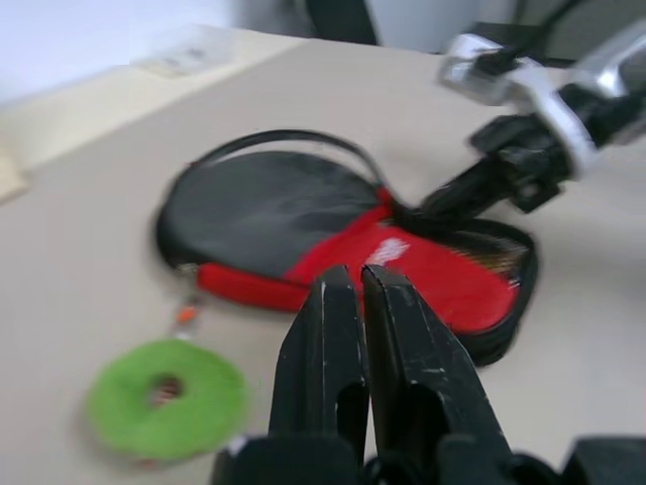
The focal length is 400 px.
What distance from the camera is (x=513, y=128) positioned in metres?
0.246

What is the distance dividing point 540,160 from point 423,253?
3.61 inches

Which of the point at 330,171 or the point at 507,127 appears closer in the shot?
the point at 507,127

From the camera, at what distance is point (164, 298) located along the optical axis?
0.288 metres

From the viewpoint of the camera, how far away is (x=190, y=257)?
0.900 feet

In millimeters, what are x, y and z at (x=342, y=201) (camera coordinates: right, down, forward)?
(15, -34, 322)

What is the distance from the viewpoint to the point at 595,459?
0.050 m

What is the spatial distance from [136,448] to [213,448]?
0.033 m

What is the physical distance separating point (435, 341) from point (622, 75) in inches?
10.53

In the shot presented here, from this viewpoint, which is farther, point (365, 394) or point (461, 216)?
point (461, 216)

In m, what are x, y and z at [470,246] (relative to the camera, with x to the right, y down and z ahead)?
(0.103, 0.002, 0.278)

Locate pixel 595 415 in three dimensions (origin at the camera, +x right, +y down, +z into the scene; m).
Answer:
(0.142, 0.091, 0.206)

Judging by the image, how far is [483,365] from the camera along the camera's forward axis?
225mm

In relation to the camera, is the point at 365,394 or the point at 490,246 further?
the point at 490,246

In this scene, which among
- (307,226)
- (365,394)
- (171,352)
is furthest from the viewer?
(307,226)

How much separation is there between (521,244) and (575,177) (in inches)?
2.14

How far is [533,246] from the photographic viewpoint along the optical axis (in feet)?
0.894

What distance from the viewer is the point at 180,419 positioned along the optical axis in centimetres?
18.3

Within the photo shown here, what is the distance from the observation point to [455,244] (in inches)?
11.07

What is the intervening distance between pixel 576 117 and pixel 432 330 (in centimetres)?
23.5

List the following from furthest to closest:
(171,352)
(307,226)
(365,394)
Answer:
1. (307,226)
2. (171,352)
3. (365,394)

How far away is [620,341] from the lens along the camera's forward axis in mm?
238

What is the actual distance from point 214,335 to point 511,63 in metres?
0.246
